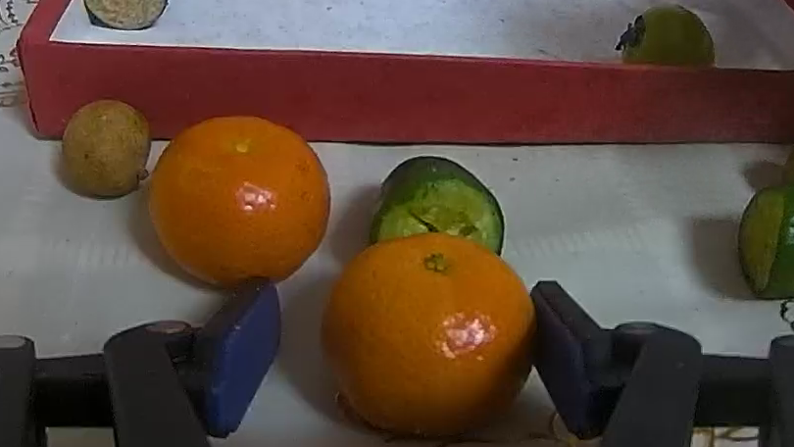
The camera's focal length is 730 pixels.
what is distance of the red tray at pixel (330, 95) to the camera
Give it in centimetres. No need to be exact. Approximately 21 centimetres.
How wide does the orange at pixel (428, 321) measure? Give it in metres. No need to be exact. About 0.04 metres, judging by the image.
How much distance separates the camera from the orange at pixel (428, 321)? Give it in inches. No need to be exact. That's 5 inches.
